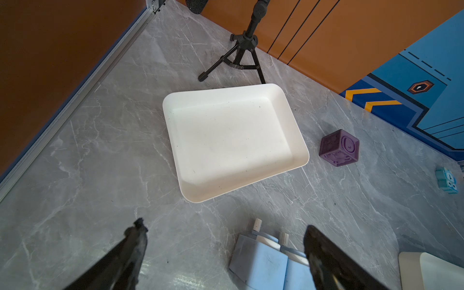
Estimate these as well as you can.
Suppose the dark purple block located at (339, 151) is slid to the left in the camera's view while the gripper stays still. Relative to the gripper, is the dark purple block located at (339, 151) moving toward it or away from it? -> toward it
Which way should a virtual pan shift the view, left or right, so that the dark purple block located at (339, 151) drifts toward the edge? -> left
